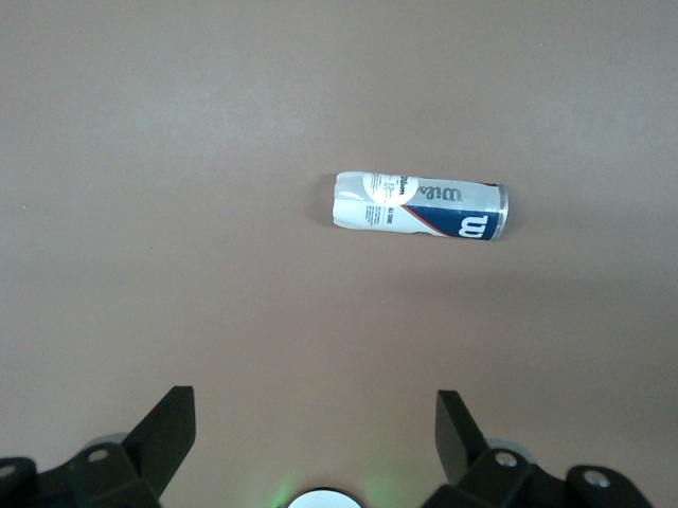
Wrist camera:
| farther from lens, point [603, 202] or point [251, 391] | Point [251, 391] |
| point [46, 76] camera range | 566 millimeters |
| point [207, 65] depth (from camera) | 552 millimeters |
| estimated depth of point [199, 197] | 595 millimeters |
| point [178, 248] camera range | 614 millimeters |
